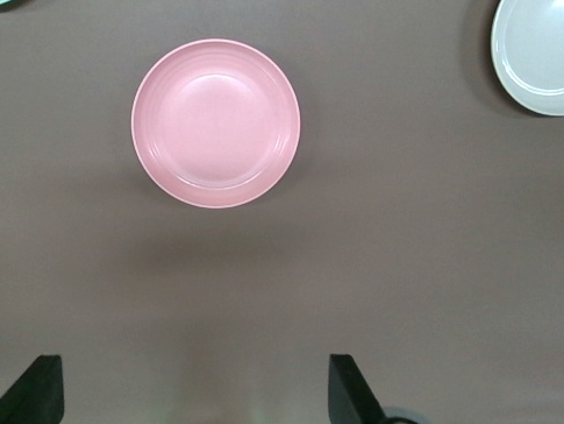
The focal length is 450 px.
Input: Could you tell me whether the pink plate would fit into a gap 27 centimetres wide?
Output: Yes
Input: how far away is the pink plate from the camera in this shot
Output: 54.4 centimetres
